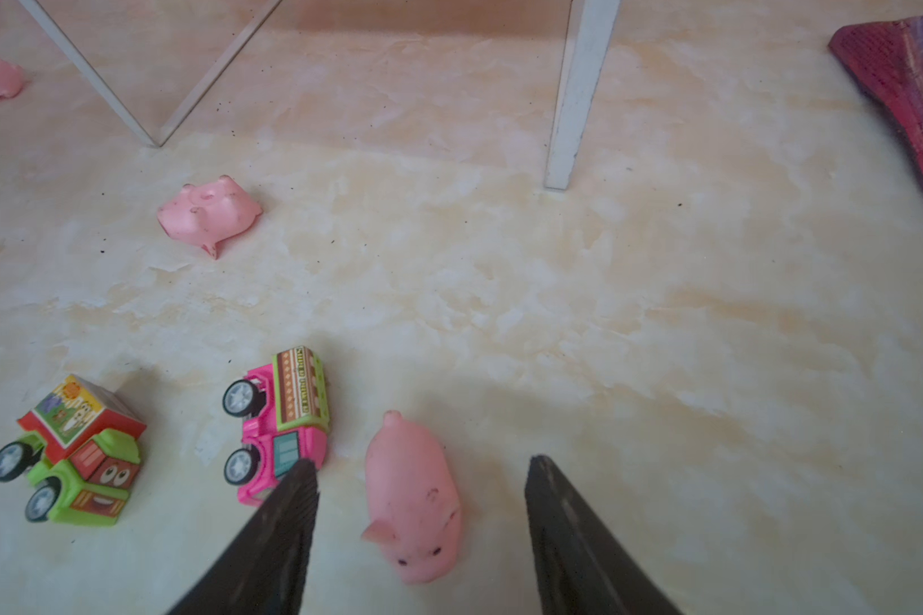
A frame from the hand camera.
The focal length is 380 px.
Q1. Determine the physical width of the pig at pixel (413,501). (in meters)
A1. about 0.033 meters

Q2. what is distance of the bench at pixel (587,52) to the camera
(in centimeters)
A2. about 14.6 centimeters

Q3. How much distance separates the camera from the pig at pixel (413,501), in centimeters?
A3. about 12.9 centimeters

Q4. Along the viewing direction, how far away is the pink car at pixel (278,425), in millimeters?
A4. about 140 millimeters

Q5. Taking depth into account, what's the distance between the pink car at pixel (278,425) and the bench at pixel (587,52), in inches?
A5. about 7.0 inches

